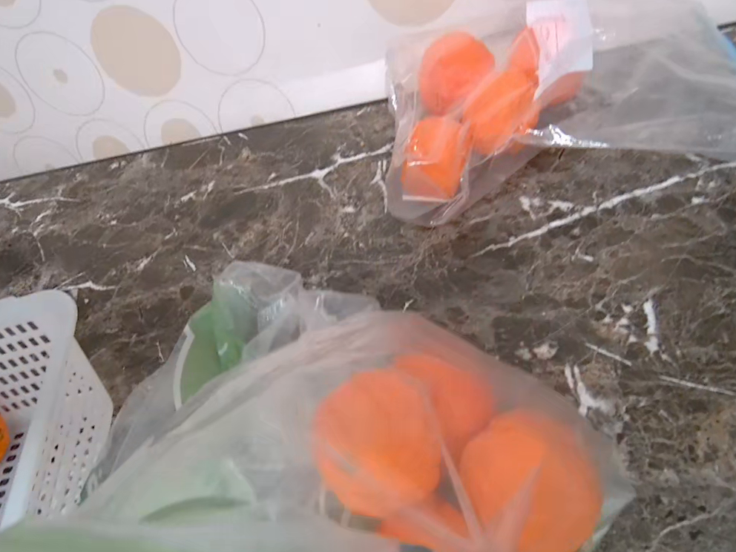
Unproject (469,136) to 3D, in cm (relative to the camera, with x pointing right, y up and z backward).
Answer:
(7.8, 10.1, -39.6)

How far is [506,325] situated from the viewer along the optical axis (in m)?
0.38

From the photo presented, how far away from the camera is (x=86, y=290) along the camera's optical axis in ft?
1.71

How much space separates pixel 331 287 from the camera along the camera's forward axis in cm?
43.9

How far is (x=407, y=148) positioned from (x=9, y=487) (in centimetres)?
41.4

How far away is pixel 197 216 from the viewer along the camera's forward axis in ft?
1.78

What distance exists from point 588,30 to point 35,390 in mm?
542

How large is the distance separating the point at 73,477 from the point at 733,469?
16.39 inches

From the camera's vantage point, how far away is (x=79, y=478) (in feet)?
1.13

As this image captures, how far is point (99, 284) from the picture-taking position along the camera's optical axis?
0.52 meters

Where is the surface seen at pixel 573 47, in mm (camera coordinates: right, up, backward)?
(166, 172, -415)

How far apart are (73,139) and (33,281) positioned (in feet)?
0.76

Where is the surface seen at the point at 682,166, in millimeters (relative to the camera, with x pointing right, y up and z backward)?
(255, 82, -418)

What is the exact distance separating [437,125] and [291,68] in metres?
0.28

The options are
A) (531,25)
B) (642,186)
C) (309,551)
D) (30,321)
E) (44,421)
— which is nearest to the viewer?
(309,551)

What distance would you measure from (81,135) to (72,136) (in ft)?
0.05

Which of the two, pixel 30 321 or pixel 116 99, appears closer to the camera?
pixel 30 321

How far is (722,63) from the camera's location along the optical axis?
39.7cm

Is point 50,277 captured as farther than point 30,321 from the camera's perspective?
Yes

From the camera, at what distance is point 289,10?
557mm

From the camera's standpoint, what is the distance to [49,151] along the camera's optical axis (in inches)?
27.73

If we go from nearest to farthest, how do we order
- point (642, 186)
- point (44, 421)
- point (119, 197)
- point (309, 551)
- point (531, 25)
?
point (309, 551)
point (44, 421)
point (642, 186)
point (531, 25)
point (119, 197)

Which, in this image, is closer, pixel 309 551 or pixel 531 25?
pixel 309 551
